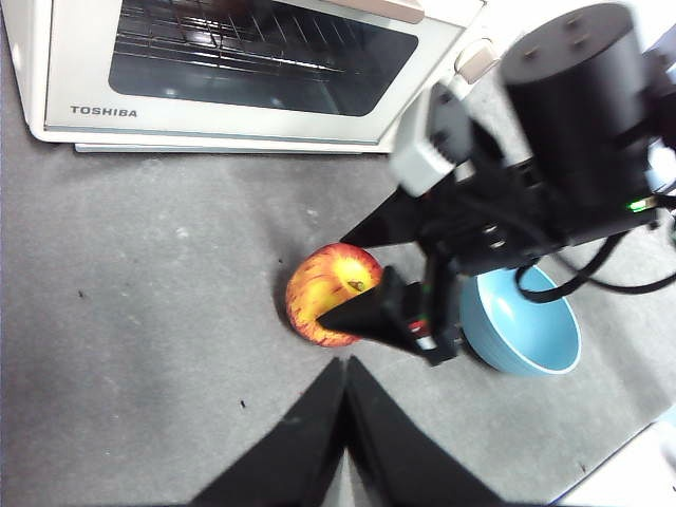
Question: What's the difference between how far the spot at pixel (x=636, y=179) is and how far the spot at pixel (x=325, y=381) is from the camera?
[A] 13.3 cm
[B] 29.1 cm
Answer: [A] 13.3 cm

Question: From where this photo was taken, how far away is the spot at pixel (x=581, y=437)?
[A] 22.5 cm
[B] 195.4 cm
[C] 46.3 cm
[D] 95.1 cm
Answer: [C] 46.3 cm

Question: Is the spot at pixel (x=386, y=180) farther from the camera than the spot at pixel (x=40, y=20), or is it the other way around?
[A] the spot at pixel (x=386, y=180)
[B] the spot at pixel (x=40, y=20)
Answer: [A] the spot at pixel (x=386, y=180)

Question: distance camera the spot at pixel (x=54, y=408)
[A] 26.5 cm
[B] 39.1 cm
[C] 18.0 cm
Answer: [A] 26.5 cm

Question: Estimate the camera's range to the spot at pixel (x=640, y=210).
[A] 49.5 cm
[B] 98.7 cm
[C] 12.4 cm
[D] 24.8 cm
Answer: [D] 24.8 cm

